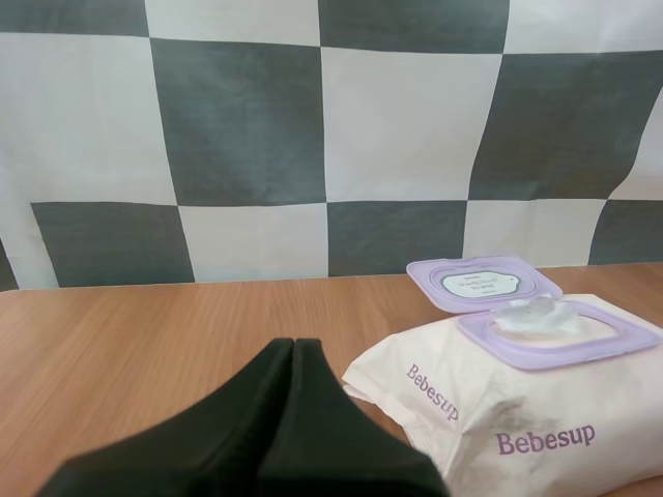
The pack located at <518, 414> has a depth from the camera of 0.200 m.
The spot at pixel <240, 37> has a depth from the camera of 0.345 m.
The spot at pixel <164, 325> has a depth from the camera of 0.376 m.
